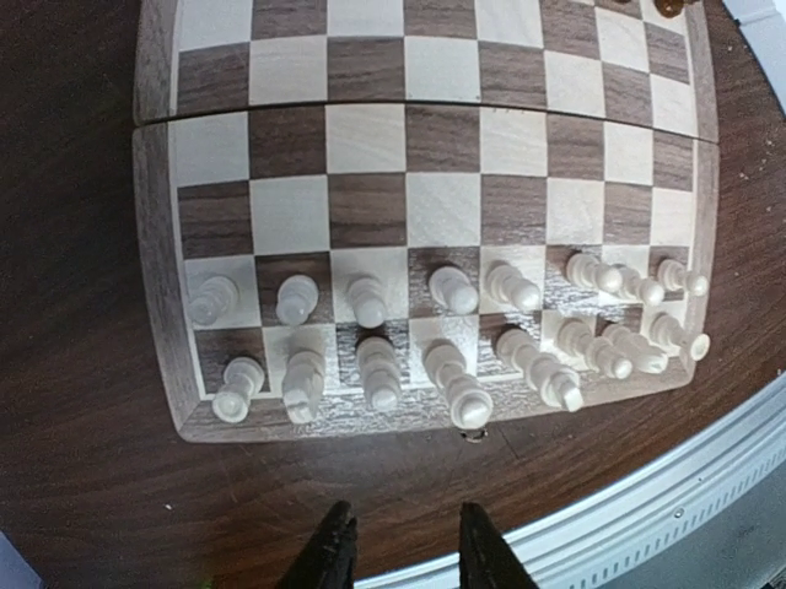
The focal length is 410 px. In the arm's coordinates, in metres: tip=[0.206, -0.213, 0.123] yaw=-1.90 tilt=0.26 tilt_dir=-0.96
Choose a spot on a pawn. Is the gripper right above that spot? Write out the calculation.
Pawn: at (451, 288)
Going straight down, the gripper lands at: (373, 366)
Offset right in the image ≈ 0.026 m
Offset up in the image ≈ 0.046 m
Image right, in the arm's axes = (cos(yaw), sin(yaw)) = (cos(-1.90), sin(-1.90)) = (-0.323, -0.946)
Image up, in the arm's axes = (-sin(yaw), cos(yaw)) = (0.946, -0.323)
Move = offset right × image right + offset up × image up = 0.026 × (-0.323, -0.946) + 0.046 × (0.946, -0.323) = (0.035, -0.039) m
New position = tip + move = (0.206, -0.213) + (0.035, -0.039) = (0.241, -0.252) m
Distance to move = √(0.035² + (-0.039)²) = 0.052 m
Lined up (within 0.02 m)? 0.052 ≥ 0.02, so no
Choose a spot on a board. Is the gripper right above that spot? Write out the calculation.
Board: at (405, 184)
Going straight down, the gripper lands at: (373, 366)
Offset right in the image ≈ 0.011 m
Offset up in the image ≈ 0.084 m
Image right, in the arm's axes = (cos(yaw), sin(yaw)) = (cos(-1.90), sin(-1.90)) = (-0.323, -0.946)
Image up, in the arm's axes = (-sin(yaw), cos(yaw)) = (0.946, -0.323)
Move = offset right × image right + offset up × image up = 0.011 × (-0.323, -0.946) + 0.084 × (0.946, -0.323) = (0.076, -0.038) m
New position = tip + move = (0.206, -0.213) + (0.076, -0.038) = (0.282, -0.251) m
Distance to move = √(0.076² + (-0.038)²) = 0.085 m
Lined up (within 0.02 m)? 0.085 ≥ 0.02, so no
